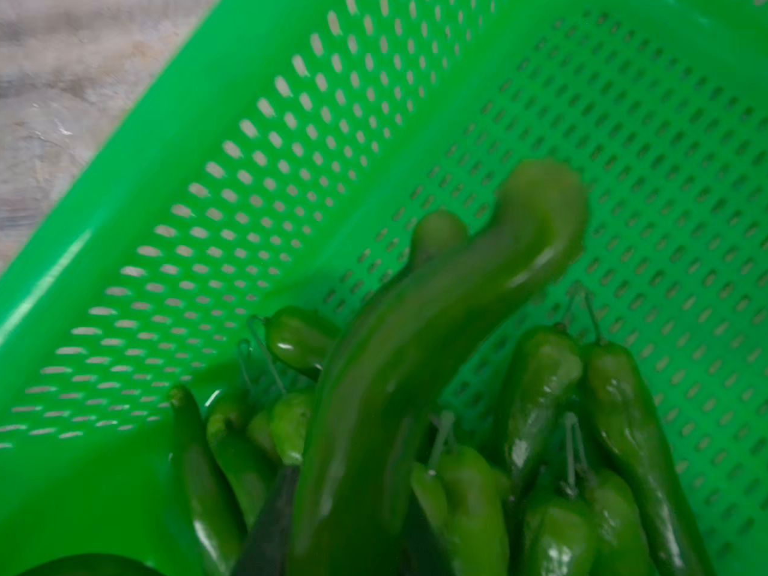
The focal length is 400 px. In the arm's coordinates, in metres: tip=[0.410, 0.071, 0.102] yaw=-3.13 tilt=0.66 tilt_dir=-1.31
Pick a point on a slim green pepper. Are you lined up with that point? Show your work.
Slim green pepper: pixel (217, 522)
Going straight down, the gripper lands at: (340, 493)
Gap right in the picture ~ -0.050 m
Gap up in the picture ~ -0.024 m
Picture right, in the arm's axes = (cos(yaw), sin(yaw)) = (cos(-3.13), sin(-3.13)) = (-1.000, -0.012)
Picture up, in the arm's axes = (-sin(yaw), cos(yaw)) = (0.012, -1.000)
Move = gap right * picture right + gap up * picture up = -0.050 * (-1.000, -0.012) + (-0.024) * (0.012, -1.000) = (0.050, 0.025) m
Target = tip + move = (0.410, 0.071) + (0.050, 0.025) = (0.460, 0.096) m
Length of the move = sqrt(0.050**2 + 0.025**2) = 0.056 m
Lined up (within 0.02 m)? 0.056 >= 0.02, so no
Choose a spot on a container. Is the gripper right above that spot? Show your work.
Container: pixel (706, 57)
Going straight down, the gripper lands at: (340, 493)
Gap right in the picture ~ 0.138 m
Gap up in the picture ~ 0.141 m
Picture right, in the arm's axes = (cos(yaw), sin(yaw)) = (cos(-3.13), sin(-3.13)) = (-1.000, -0.012)
Picture up, in the arm's axes = (-sin(yaw), cos(yaw)) = (0.012, -1.000)
Move = gap right * picture right + gap up * picture up = 0.138 * (-1.000, -0.012) + 0.141 * (0.012, -1.000) = (-0.136, -0.143) m
Target = tip + move = (0.410, 0.071) + (-0.136, -0.143) = (0.274, -0.072) m
Length of the move = sqrt((-0.136)**2 + (-0.143)**2) = 0.197 m
Lined up (within 0.02 m)? 0.197 >= 0.02, so no
